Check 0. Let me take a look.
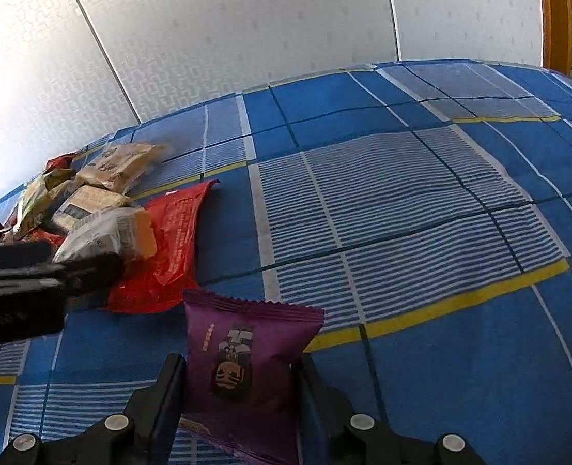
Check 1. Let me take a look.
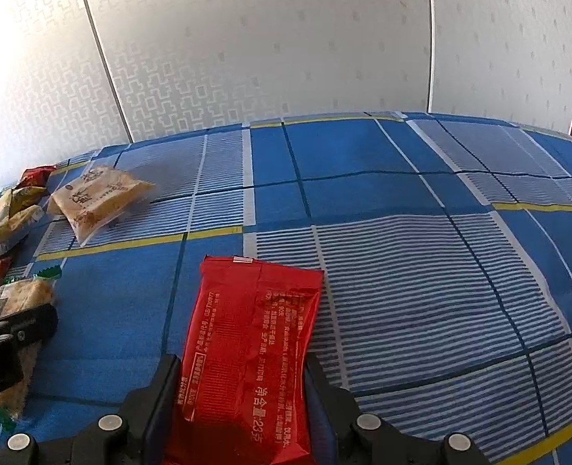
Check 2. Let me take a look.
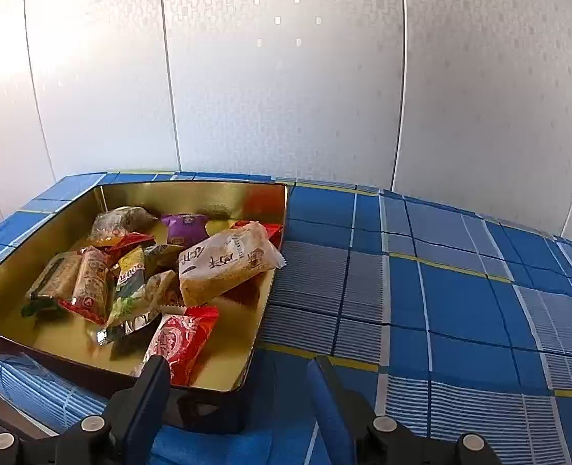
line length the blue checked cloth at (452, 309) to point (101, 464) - 11.8in.
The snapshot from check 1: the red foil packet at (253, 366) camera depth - 4.1in.
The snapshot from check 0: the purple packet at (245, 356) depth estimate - 4.0in.
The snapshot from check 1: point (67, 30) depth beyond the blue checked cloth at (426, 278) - 3.6in.
